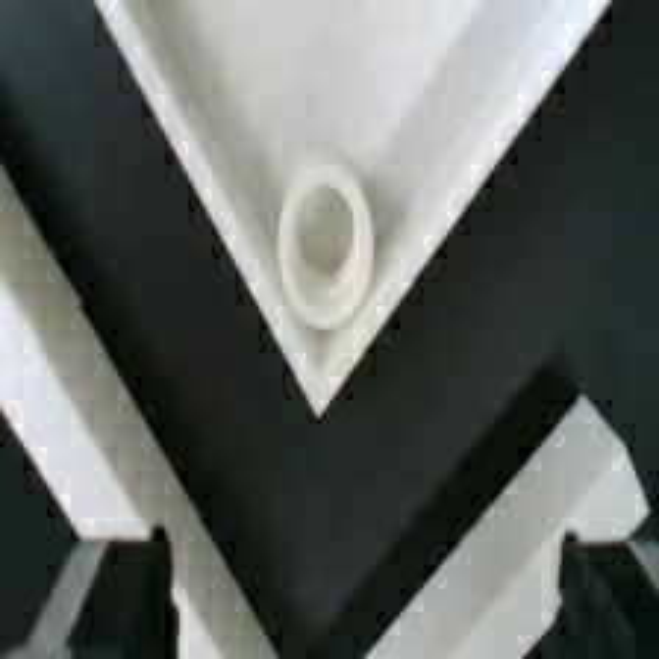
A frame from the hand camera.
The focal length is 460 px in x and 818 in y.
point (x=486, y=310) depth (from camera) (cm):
20
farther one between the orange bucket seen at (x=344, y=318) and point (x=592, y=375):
orange bucket not visible
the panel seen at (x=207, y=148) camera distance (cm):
16
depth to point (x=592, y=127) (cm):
18
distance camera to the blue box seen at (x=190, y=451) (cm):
not in the image
